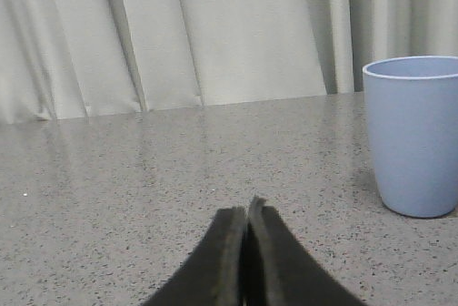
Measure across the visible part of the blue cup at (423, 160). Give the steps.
Real span ≈ 12.3 cm
Opposite edges: (423, 56), (423, 218)
Span in pixels = 218 − 56 = 162 px
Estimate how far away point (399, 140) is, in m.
0.30
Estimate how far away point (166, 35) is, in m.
0.64
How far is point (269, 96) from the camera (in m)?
0.68
